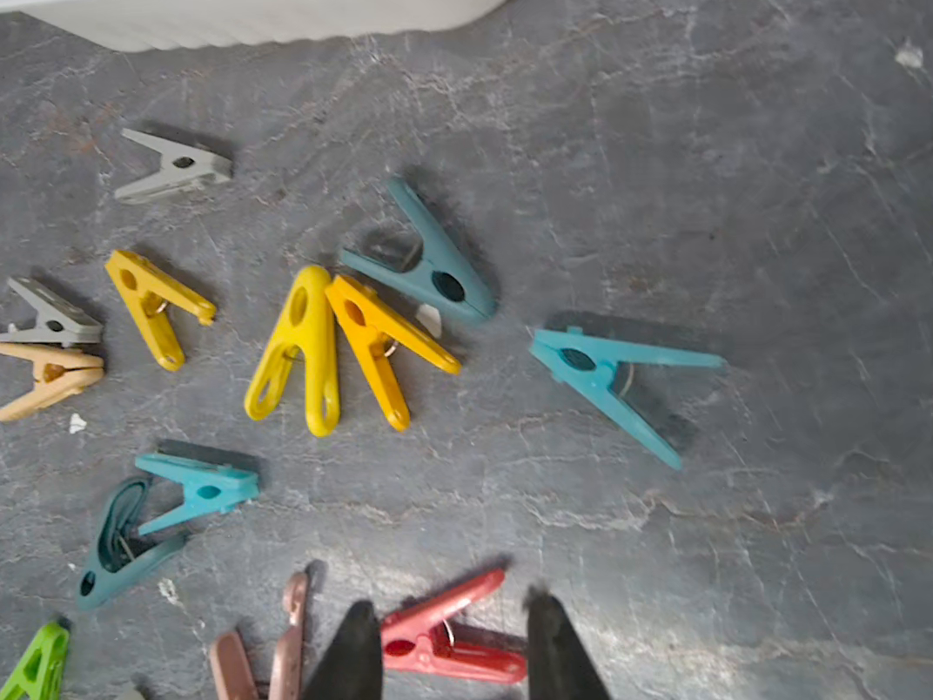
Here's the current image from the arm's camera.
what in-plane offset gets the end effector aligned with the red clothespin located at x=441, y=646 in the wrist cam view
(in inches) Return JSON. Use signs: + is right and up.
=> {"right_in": 0.0, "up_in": -3.8}
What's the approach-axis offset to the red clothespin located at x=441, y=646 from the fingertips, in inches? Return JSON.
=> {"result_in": 2.6}
